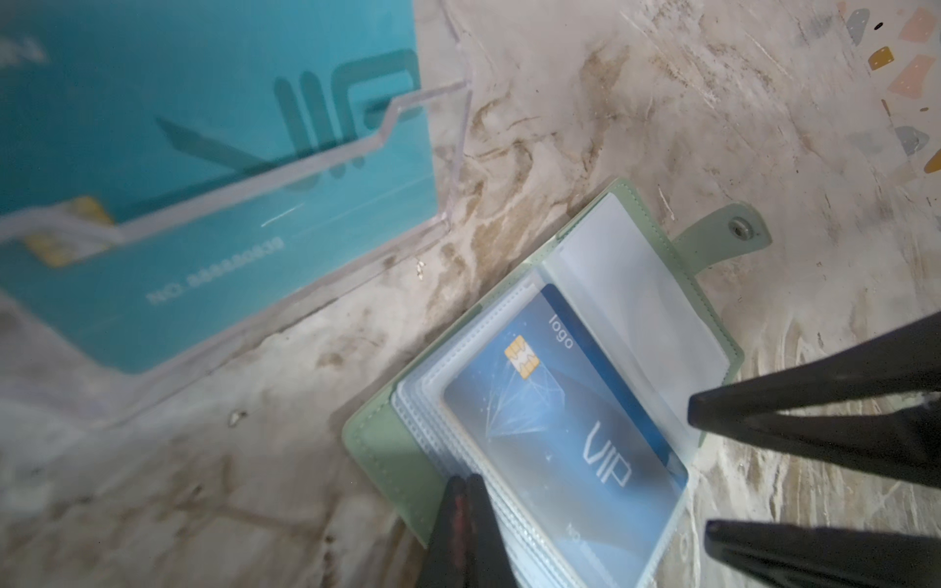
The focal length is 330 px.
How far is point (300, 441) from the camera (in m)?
0.088
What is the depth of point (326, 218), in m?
0.083
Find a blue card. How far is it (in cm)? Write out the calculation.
Location: (544, 405)
Edges: (494, 337), (653, 551)
Span in pixels = sqrt((653 - 494)^2 + (551 - 337)^2) = 267 px
Real span: about 8.4 cm
Depth = focal length * real span / span in pixels = 330 * 8.4 / 267 = 10.4 cm
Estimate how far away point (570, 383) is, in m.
0.111
